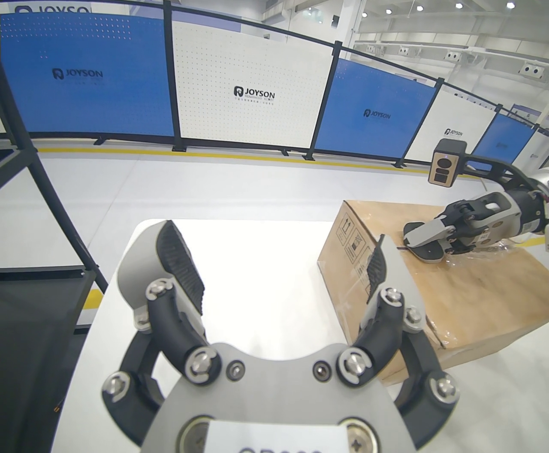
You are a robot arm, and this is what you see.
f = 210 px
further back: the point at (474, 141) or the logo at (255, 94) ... The point at (474, 141)
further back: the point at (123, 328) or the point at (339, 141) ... The point at (339, 141)
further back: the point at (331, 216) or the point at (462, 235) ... The point at (331, 216)
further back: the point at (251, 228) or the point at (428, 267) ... The point at (251, 228)
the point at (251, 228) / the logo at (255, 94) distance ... 79.7 in
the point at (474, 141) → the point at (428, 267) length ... 169.2 in
